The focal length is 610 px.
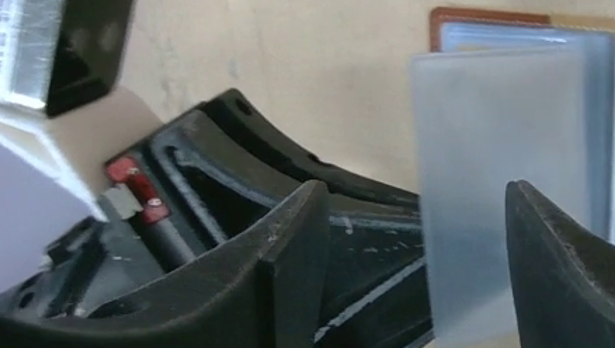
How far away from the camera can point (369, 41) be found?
0.932ft

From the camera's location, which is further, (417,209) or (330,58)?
(330,58)

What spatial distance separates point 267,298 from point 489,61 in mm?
83

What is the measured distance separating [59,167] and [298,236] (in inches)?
3.55

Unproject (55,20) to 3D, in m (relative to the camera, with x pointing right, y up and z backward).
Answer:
(-0.063, 0.040, -0.168)

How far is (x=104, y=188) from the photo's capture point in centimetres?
18.0

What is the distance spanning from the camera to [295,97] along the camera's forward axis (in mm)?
363

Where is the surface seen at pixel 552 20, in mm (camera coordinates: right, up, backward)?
(81, 51, -190)

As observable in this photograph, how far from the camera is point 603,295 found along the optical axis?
0.074 m

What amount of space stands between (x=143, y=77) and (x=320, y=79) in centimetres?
33.6

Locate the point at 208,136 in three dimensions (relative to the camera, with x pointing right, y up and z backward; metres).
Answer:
(-0.028, 0.011, -0.186)

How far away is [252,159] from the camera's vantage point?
194mm

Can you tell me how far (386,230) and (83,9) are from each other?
0.346 ft

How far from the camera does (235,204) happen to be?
0.613 ft

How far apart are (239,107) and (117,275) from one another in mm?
65

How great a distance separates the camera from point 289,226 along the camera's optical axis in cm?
11.4

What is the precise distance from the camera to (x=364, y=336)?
0.200 m

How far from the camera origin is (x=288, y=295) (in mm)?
106

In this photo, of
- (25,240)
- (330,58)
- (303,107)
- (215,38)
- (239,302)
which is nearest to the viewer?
(239,302)

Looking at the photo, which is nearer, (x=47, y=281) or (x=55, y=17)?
(x=55, y=17)

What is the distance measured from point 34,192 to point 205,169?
619mm

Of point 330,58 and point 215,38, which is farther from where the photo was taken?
point 215,38

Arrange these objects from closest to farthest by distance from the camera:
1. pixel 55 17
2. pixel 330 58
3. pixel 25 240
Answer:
1. pixel 55 17
2. pixel 330 58
3. pixel 25 240
